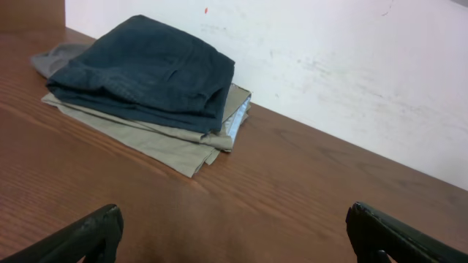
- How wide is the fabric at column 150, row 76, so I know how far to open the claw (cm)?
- The true width of the fabric at column 150, row 76 is 25.3 centimetres.
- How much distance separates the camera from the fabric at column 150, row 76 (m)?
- Looking through the camera, the fabric at column 150, row 76 is about 0.417 metres away.
